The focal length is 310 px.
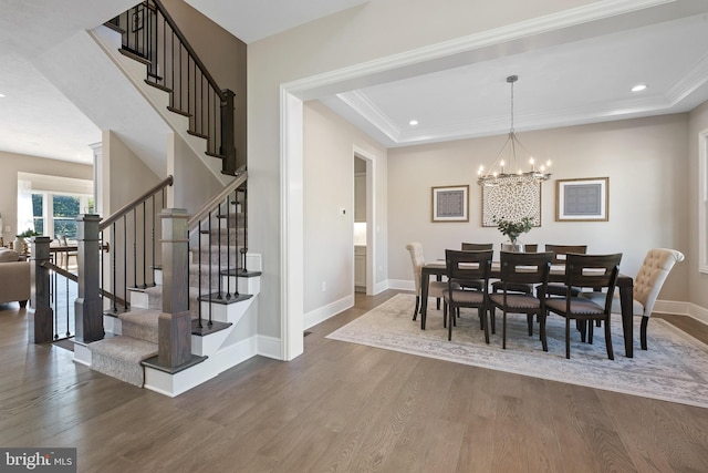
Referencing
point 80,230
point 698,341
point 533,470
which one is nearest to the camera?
point 533,470

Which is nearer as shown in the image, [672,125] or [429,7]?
[429,7]

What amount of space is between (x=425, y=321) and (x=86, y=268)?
135 inches

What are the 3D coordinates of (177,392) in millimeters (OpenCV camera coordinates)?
(-1233, 1090, 2133)

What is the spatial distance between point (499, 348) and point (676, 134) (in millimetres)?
4215

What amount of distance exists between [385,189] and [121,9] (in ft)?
15.0

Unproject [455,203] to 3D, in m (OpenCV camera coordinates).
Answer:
(1.88, -0.62, 5.68)

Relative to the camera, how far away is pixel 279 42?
9.03ft

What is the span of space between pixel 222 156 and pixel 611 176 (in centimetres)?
574

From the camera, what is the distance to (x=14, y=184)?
7.48m

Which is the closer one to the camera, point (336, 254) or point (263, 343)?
point (263, 343)

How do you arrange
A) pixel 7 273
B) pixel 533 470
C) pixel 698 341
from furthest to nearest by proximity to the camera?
pixel 7 273 → pixel 698 341 → pixel 533 470

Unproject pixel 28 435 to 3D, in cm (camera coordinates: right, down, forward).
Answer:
(-180, 110, 168)

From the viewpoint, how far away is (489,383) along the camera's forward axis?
7.66ft

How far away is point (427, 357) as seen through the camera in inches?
111

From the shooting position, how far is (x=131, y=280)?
433 cm

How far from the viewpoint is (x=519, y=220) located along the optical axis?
203 inches

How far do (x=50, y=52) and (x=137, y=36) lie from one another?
3.61 ft

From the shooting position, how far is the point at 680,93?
149 inches

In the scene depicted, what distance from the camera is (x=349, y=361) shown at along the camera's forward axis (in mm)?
2738

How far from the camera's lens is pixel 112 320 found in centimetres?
287

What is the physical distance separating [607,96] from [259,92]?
4.52 m
